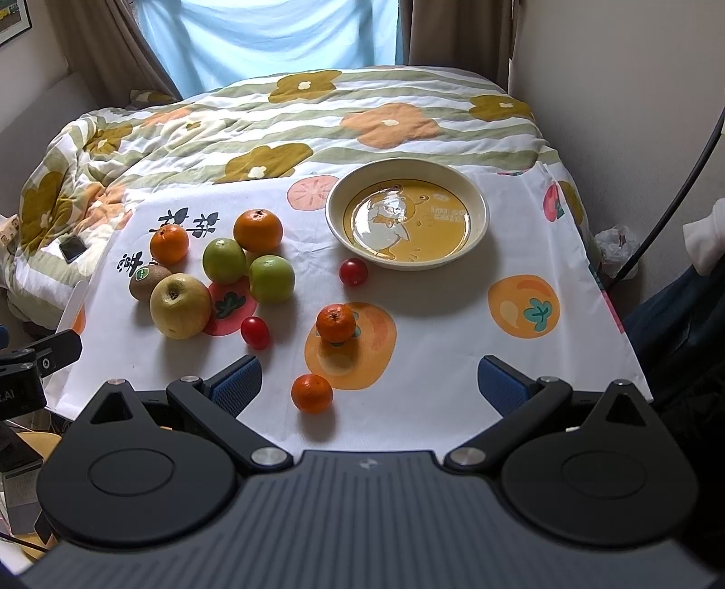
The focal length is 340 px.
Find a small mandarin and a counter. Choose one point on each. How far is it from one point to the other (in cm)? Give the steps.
Small mandarin: at (311, 392), depth ≈ 27.7 cm
Counter: at (431, 363), depth ≈ 31.7 cm
Difference in the image plane ≈ 11.1 cm
Depth difference = 31.7 − 27.7 = 4.0 cm
Total distance = √(difference in the image plane² + depth difference²) = √(11.1² + 4.0²) = 11.8 cm
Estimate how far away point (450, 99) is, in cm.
102.6
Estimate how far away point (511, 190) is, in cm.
46.3
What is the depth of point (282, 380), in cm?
31.3
